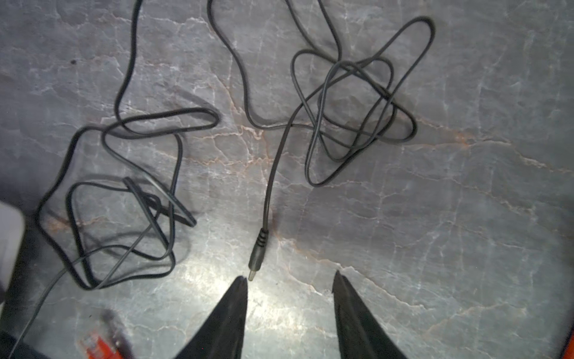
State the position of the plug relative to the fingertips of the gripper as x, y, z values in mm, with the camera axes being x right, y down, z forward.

[-19, -3, 31]

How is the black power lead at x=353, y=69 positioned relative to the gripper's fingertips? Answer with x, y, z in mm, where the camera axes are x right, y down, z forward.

[39, -108, 26]

